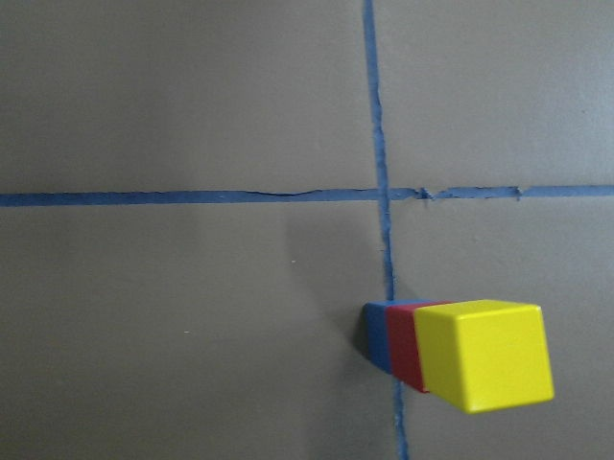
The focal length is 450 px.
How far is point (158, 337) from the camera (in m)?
0.340
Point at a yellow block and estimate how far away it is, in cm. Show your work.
Location: (483, 349)
Edges: (421, 364), (546, 345)
Size in pixels = sqrt((546 - 421)^2 + (364 - 345)^2) = 126 px
Real size ≈ 6.6 cm
Depth = focal length * real size / size in pixels = 450 * 6.6 / 126 = 23.6 cm
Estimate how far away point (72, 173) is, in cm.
34.0
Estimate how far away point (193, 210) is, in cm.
35.2
